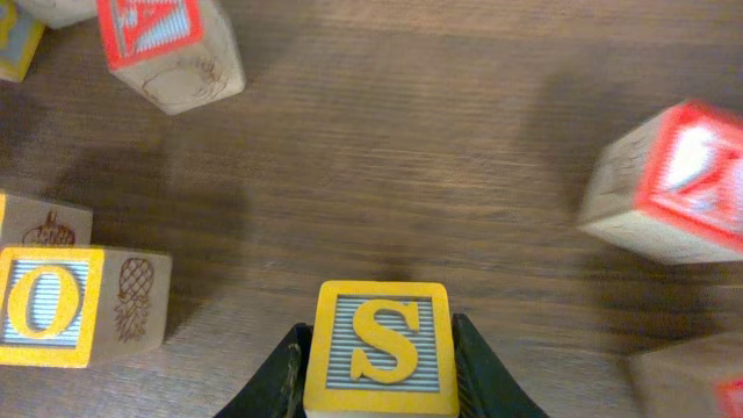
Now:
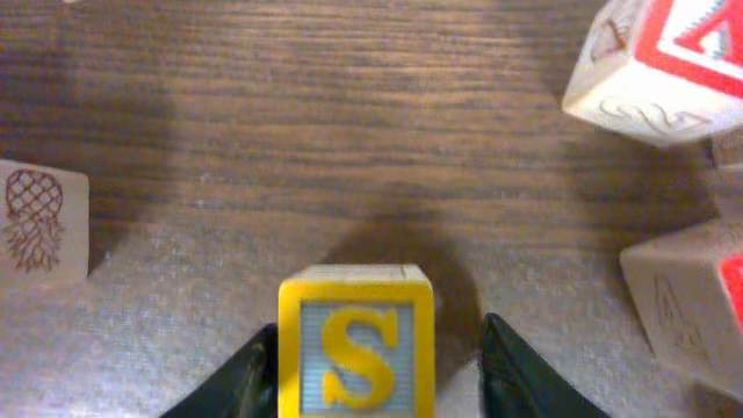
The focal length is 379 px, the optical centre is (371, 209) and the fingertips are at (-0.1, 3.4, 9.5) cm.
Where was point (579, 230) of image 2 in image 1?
[593, 333]
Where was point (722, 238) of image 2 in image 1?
[719, 360]
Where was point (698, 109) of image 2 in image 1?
[692, 247]
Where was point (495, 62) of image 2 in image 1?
[519, 182]
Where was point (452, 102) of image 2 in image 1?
[483, 214]
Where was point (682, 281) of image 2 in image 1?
[683, 394]
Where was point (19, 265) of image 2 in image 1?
[120, 337]
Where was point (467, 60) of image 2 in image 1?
[496, 180]
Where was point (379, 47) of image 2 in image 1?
[422, 164]
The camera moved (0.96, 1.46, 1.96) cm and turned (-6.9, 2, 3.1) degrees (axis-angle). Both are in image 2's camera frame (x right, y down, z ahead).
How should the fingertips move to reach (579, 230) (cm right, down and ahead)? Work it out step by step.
Match in image 1: (593, 333)
Lens distortion: small
Without the rotation = (593, 333) rotated by (6.9, -2, -3.1) degrees = (574, 271)
Disparity in y = 271 - 230 = 41 px
Pixels from centre = 271 - 209 = 62 px
Depth = (focal length * move down - pixels from centre * move ahead) / disparity = (379 * 1.46 - 62 * 1.96) / 41 = (553.34 - 121.52) / 41 = 431.82 / 41 = 10.5 cm
Right of the camera = (x - centre x) * depth / focal length = (579 - 371) * 10.5 / 379 = 5.8 cm
Down from the camera = (y - centre y) * depth / focal length = (230 - 209) * 10.5 / 379 = 0.6 cm
From the fingertips = (right, down, depth) - fingertips = (5.8, 0.6, 10.5) - (-0.1, 3.4, 9.5) = (5.9, -2.8, 1.0) cm
Between the fingers? no
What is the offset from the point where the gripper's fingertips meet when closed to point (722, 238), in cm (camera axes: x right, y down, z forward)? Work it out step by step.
Match in image 1: (719, 360)
Lens distortion: small
Without the rotation = (719, 360) rotated by (6.9, -2, -3.1) degrees = (690, 289)
Disparity in y = 289 - 238 = 51 px
Pixels from centre = 289 - 209 = 80 px
Depth = (focal length * move down - pixels from centre * move ahead) / disparity = (379 * 1.46 - 80 * 1.96) / 51 = (553.34 - 156.8) / 51 = 396.54 / 51 = 7.8 cm
Right of the camera = (x - centre x) * depth / focal length = (722 - 371) * 7.8 / 379 = 7.2 cm
Down from the camera = (y - centre y) * depth / focal length = (238 - 209) * 7.8 / 379 = 0.6 cm
From the fingertips = (right, down, depth) - fingertips = (7.2, 0.6, 7.8) - (-0.1, 3.4, 9.5) = (7.3, -2.8, -1.7) cm
Between the fingers? no
